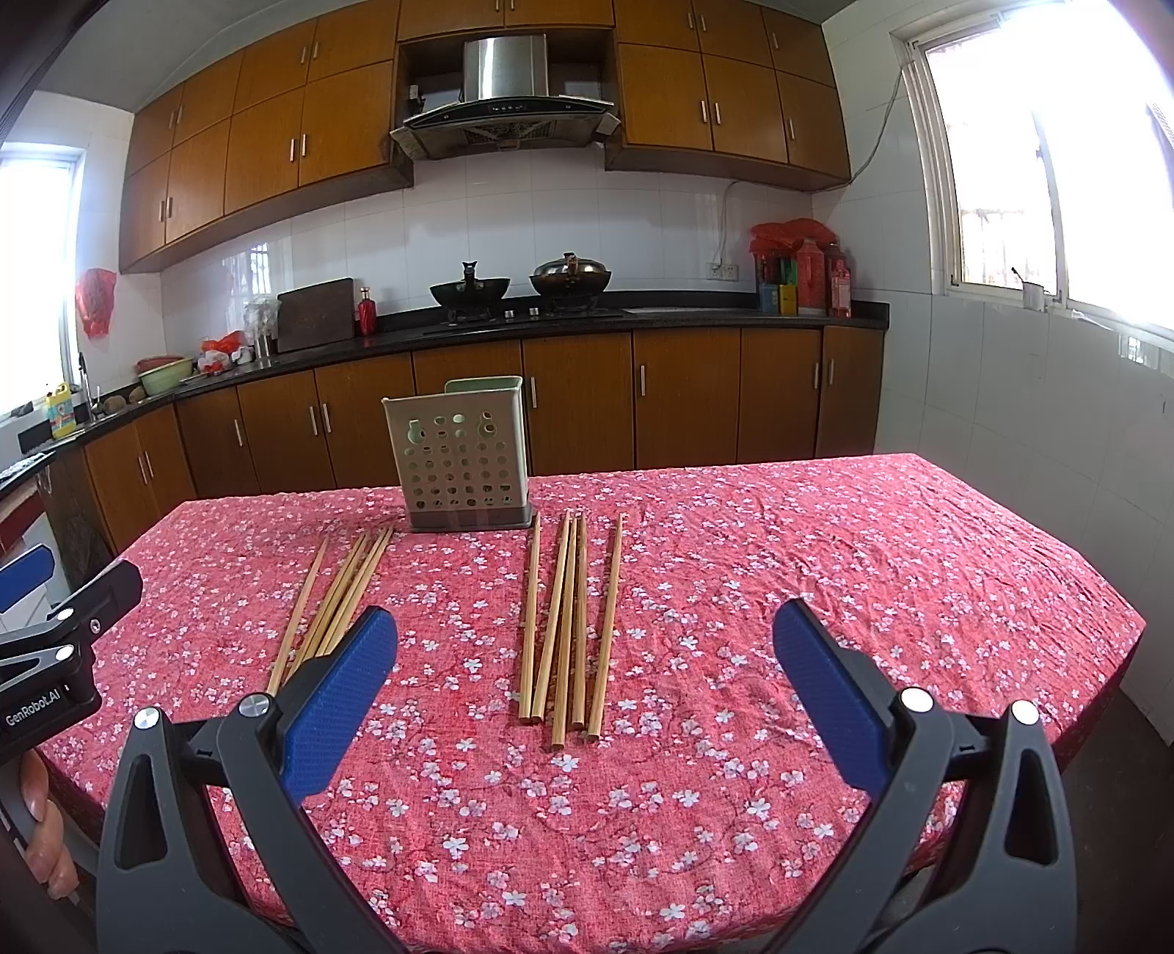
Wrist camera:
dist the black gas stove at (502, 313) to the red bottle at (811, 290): 131.8cm.
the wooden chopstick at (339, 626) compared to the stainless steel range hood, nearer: The wooden chopstick.
